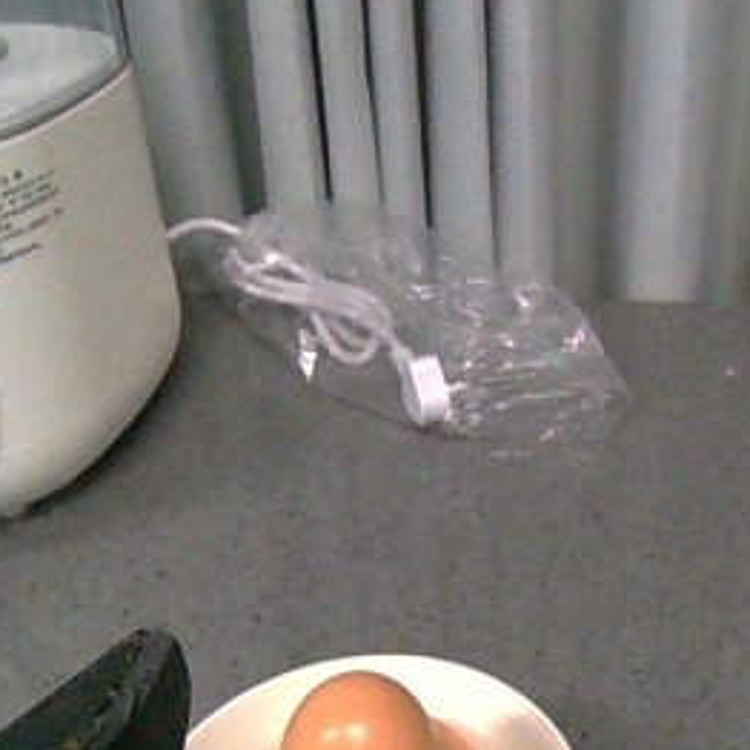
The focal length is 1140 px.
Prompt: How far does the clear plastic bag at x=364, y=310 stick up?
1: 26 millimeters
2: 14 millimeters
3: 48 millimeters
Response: 3

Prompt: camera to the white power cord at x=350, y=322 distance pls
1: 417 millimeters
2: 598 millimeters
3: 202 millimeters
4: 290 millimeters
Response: 2

